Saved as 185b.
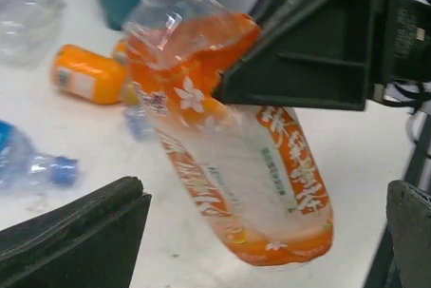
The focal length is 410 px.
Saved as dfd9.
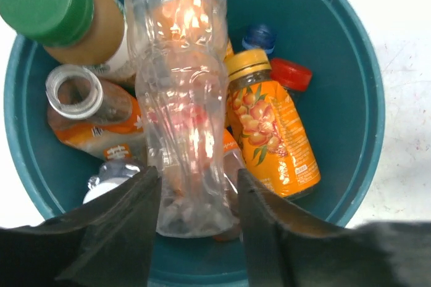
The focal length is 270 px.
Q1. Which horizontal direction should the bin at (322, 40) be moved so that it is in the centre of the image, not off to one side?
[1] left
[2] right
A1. [1]

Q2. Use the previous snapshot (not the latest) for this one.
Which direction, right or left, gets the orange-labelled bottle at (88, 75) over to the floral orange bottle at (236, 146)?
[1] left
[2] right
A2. [2]

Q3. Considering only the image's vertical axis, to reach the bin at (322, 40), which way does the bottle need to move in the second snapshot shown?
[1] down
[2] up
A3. [2]

